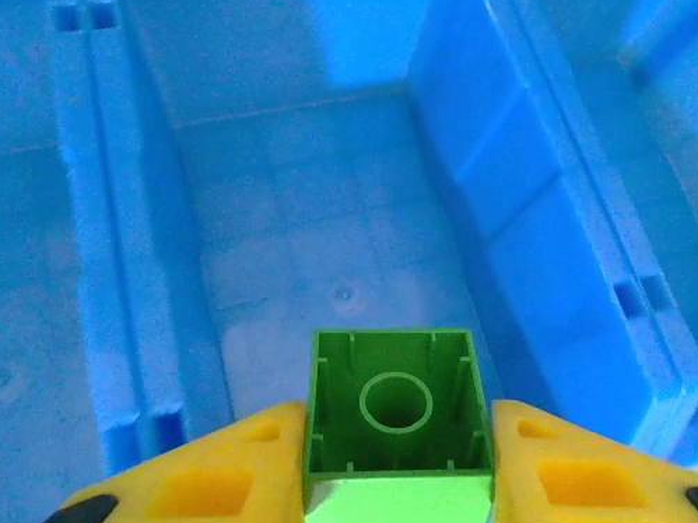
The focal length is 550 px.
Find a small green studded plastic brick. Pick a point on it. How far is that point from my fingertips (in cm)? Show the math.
Where the fingertips would meet: pixel (400, 434), depth ≈ 9.4 cm
Small green studded plastic brick: pixel (397, 457), depth ≈ 9.1 cm
Ahead = object depth - fingertip depth = 9.1 - 9.4 = -0.3 cm
Right of the fingertips ≈ 0.0 cm
Down from the fingertips ≈ 0.3 cm
Straight-line distance = sqrt(ahead^2 + right^2 + down^2) = sqrt((-0.3)^2 + 0.0^2 + 0.3^2) = 0.4 cm
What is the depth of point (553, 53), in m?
0.207
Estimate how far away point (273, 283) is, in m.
0.267
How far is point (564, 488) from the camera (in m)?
0.071
